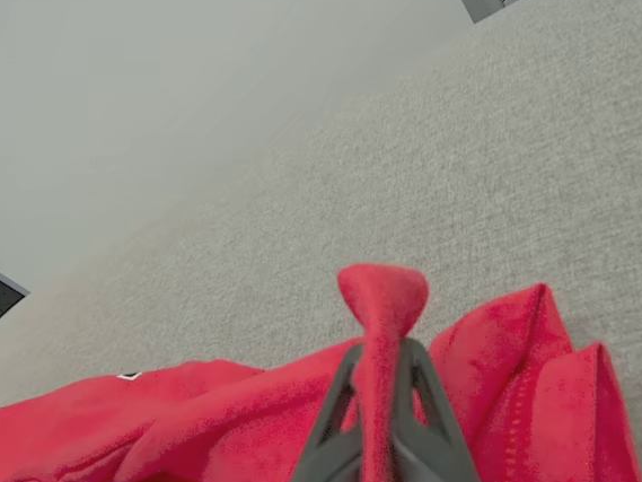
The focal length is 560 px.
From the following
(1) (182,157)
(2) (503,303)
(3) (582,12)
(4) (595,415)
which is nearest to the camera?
(4) (595,415)

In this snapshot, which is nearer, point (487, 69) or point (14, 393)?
point (487, 69)

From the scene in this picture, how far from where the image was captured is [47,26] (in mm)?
747

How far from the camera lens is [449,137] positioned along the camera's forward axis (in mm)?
247

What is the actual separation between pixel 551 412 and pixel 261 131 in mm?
712

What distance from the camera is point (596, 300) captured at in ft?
0.461

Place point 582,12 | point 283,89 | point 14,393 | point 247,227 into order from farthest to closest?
point 283,89 > point 14,393 > point 247,227 > point 582,12

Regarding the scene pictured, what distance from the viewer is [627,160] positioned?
167 mm

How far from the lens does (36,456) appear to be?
18.2 centimetres

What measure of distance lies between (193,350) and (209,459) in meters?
0.118

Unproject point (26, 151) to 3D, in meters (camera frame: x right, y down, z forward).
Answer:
(-0.441, -0.131, 0.896)

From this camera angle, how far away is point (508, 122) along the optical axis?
22.5 cm

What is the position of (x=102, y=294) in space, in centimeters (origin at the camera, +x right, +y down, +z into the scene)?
(-16.0, 4.0, 42.1)

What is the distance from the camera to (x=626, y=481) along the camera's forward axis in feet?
0.324

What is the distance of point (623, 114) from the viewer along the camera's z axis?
0.183m

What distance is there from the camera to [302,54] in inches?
27.55

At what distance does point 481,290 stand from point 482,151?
75 mm

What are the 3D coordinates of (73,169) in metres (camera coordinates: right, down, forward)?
(-0.376, -0.105, 0.903)

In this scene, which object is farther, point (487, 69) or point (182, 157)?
point (182, 157)

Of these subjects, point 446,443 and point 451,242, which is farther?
point 451,242

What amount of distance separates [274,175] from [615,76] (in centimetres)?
20.8

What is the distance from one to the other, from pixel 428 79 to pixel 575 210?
0.172 meters

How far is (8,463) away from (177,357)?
0.285ft
